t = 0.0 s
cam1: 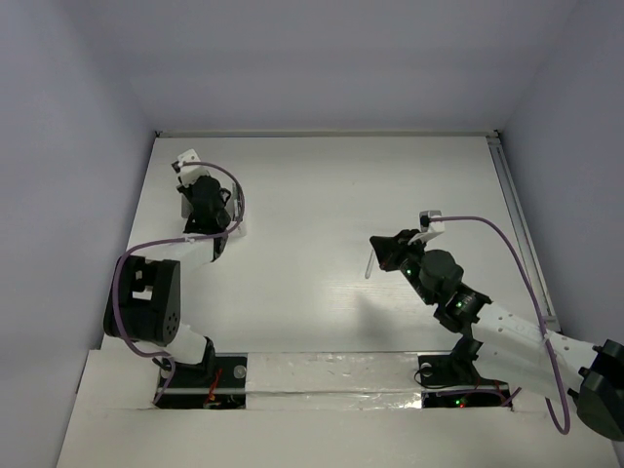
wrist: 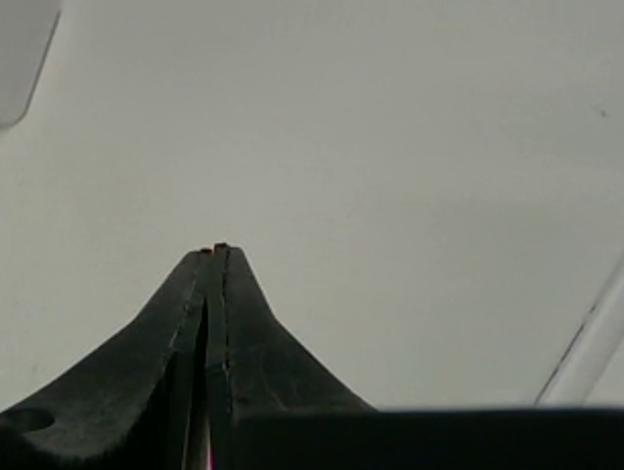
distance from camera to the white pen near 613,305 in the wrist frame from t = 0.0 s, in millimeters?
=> 286 millimetres
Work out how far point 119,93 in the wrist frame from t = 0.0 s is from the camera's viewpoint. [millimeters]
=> 452 millimetres
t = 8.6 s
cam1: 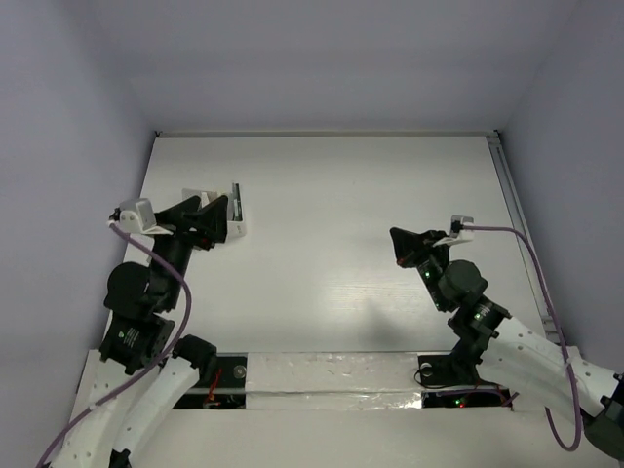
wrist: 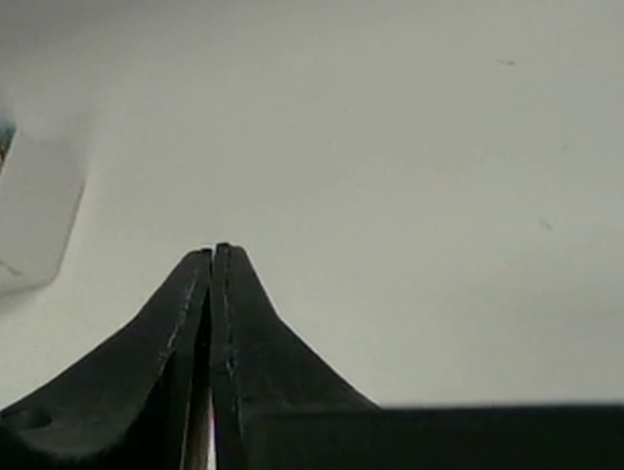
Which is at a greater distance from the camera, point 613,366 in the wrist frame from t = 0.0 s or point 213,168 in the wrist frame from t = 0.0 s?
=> point 213,168 in the wrist frame from t = 0.0 s
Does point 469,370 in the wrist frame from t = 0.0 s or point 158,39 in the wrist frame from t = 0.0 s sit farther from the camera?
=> point 158,39 in the wrist frame from t = 0.0 s
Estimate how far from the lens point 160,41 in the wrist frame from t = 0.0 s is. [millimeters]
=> 454 millimetres
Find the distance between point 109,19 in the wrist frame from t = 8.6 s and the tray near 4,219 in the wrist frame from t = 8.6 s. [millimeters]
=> 272 millimetres
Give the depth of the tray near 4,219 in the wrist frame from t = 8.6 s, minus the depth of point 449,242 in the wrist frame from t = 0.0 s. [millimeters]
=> 191 millimetres
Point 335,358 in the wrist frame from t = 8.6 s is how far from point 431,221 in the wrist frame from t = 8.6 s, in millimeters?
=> 83 millimetres
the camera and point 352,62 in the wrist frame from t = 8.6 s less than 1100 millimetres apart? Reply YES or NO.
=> YES
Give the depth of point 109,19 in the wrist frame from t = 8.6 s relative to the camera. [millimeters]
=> 714 millimetres
